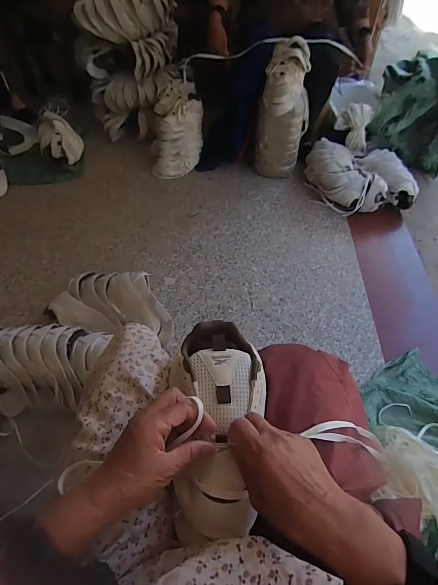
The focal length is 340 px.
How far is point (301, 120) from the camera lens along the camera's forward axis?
52.61 inches

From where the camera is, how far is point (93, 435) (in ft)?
1.25

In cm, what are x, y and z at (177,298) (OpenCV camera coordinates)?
(-12.8, 1.9, 105.4)

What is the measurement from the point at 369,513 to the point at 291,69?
1.34 meters

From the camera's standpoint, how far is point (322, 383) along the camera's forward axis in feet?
1.45

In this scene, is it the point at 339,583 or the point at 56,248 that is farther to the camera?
the point at 56,248

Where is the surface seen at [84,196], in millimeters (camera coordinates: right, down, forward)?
(-551, -393, 1379)

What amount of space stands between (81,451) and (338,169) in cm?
128.8

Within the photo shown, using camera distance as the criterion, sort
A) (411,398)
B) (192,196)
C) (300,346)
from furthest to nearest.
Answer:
(192,196) → (411,398) → (300,346)

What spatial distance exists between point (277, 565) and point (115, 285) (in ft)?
2.56

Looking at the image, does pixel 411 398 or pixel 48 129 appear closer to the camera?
pixel 411 398

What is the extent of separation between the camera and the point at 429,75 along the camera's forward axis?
4.697 ft

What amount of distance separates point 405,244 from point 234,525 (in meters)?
1.21

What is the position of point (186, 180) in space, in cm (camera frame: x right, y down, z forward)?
(-13.9, -48.1, 145.0)

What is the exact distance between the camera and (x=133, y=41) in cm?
149.4

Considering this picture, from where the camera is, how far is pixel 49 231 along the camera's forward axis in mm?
1243

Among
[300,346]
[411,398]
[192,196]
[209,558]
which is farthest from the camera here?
[192,196]

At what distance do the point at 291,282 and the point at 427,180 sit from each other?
99.2 cm

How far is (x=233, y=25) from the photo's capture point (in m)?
1.56

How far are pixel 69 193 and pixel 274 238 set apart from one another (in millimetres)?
866

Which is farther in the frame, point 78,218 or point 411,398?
point 78,218

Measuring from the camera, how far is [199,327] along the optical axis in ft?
1.47

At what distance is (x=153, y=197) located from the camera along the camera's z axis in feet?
4.49
